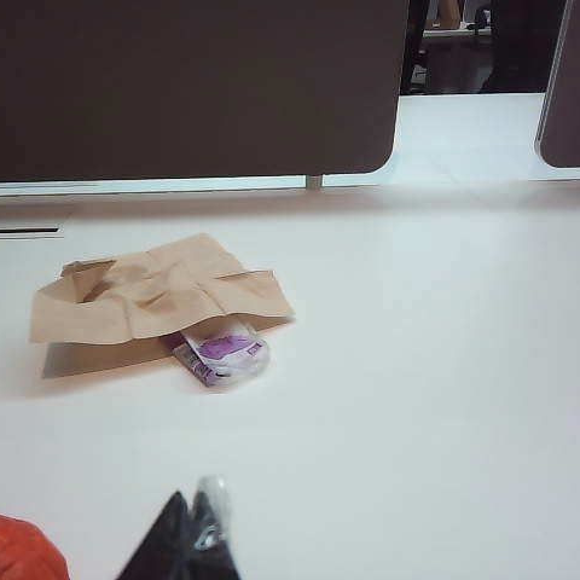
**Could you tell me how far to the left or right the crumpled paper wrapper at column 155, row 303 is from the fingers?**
Left by 6.7 cm

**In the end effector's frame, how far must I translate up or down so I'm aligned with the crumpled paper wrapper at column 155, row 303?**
Down by 15.3 cm

